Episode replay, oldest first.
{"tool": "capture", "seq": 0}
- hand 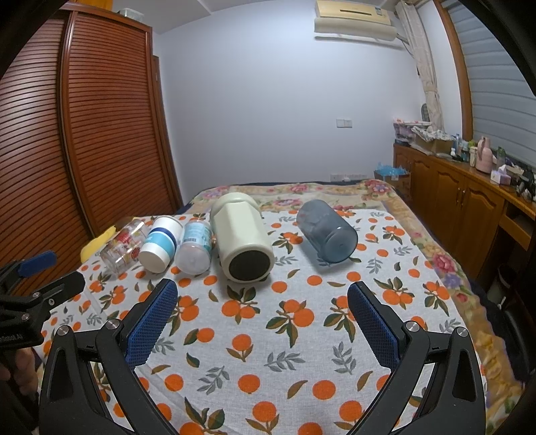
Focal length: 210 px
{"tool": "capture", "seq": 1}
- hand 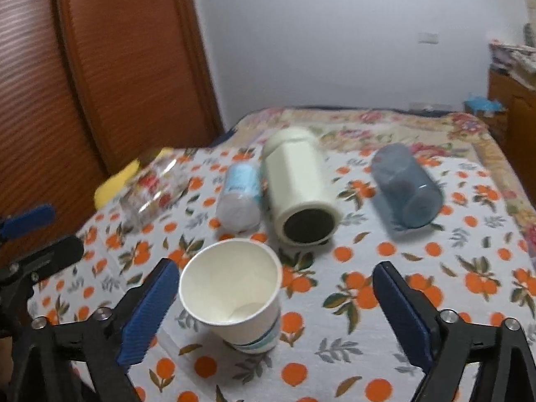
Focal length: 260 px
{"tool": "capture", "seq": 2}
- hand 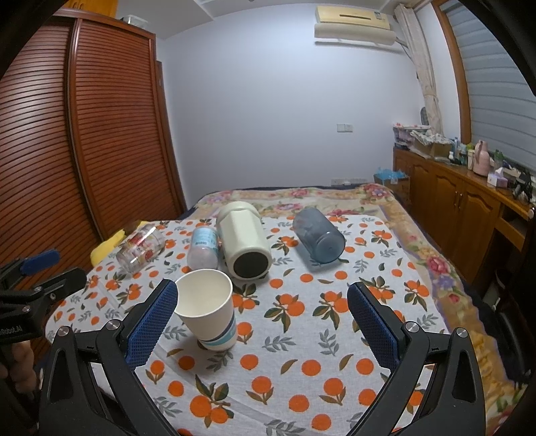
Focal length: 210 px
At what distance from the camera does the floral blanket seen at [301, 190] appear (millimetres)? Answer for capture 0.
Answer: 1361 millimetres
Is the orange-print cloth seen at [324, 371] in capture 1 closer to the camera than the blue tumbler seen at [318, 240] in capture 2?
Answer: yes
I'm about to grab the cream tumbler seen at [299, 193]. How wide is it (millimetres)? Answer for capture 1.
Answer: 71 millimetres
